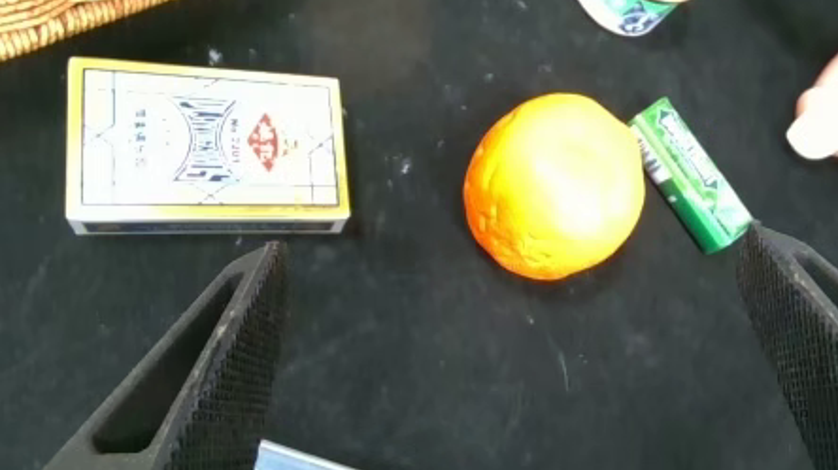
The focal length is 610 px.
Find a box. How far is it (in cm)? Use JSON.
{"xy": [204, 144], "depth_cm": 22.3}
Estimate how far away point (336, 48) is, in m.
0.272
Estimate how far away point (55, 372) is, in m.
0.203
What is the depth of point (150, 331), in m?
0.217
